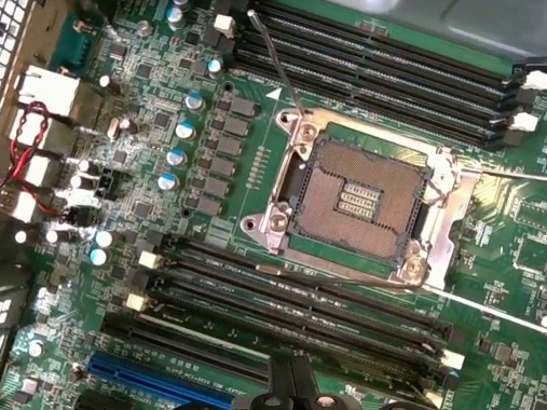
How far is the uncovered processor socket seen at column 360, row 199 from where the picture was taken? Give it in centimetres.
21.3 cm.

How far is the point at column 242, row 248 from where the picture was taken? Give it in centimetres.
21.2 cm.

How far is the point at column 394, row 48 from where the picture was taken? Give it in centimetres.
21.2 cm.

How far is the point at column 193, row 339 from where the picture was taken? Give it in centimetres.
21.1 cm.

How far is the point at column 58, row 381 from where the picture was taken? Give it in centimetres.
20.8 cm.

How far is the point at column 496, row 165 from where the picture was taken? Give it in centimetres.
21.6 cm.

